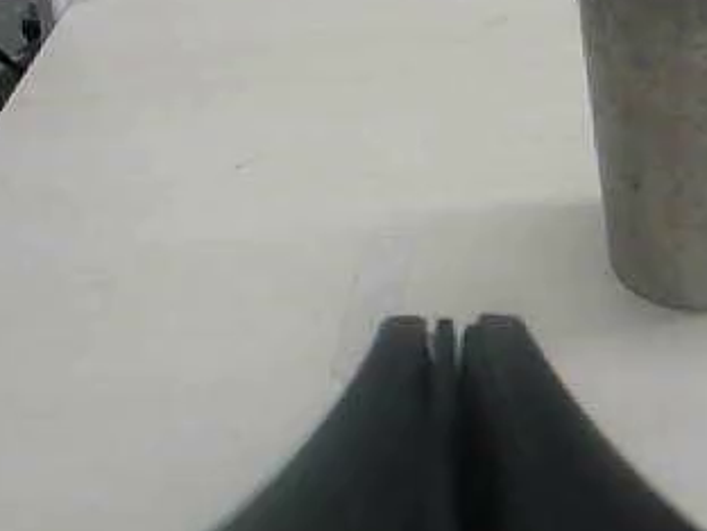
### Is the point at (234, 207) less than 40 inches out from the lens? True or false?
true

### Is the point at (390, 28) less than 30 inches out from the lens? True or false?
true

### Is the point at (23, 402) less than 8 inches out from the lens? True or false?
false

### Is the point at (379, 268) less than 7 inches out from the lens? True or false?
false

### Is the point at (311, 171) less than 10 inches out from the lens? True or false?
false

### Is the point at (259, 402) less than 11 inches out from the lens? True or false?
false

